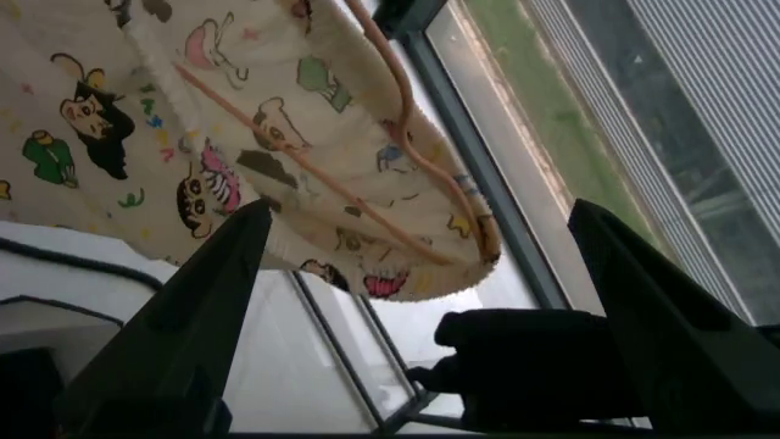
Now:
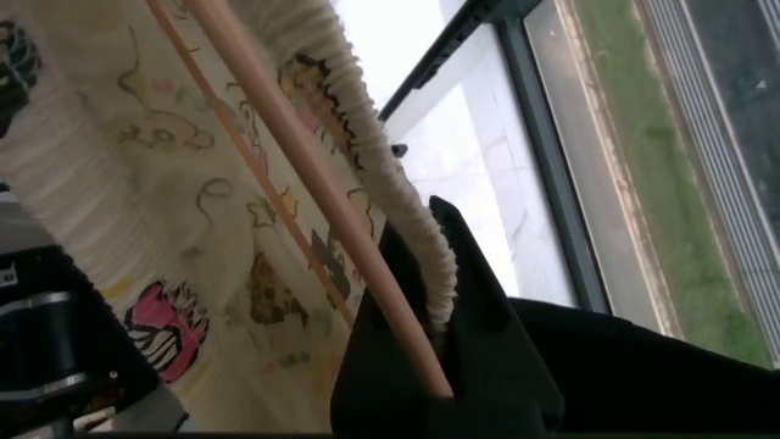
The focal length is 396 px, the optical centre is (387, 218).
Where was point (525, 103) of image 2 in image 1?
[442, 107]
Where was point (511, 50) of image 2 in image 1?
[418, 60]
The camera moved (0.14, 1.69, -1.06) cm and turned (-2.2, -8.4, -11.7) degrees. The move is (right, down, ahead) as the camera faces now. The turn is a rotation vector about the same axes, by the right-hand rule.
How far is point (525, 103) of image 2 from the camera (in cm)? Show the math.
Same point in image 1: (442, 107)
Lens distortion: small
Without the rotation = (442, 107) rotated by (2.2, 8.4, 11.7) degrees = (528, 106)
Shift in x = 528 - 525 = 3 px, too small to triangulate
Depth by eye ≈ 121.1 cm
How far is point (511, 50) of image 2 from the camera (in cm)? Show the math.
Same point in image 1: (418, 60)
Lens distortion: small
Without the rotation = (418, 60) rotated by (2.2, 8.4, 11.7) degrees = (513, 53)
Shift in y = 53 - 50 = 3 px, too small to triangulate
Depth by eye ≈ 123.2 cm
